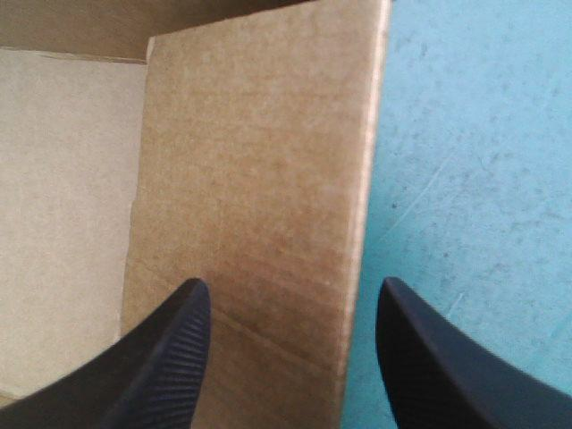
Query: Let me know whether pixel (492,290) is farther from the camera than 10 inches. Write 1 for yes and 0 for no.
Result: 0
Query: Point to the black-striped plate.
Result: no black-striped plate visible
Query: how about pixel (502,148), is it farther than 5 inches from the camera
Write 1 for yes and 0 for no.
Result: 1
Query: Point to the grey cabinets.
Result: not in this picture
Query: Where in the image can you see the box?
Result: (251,161)
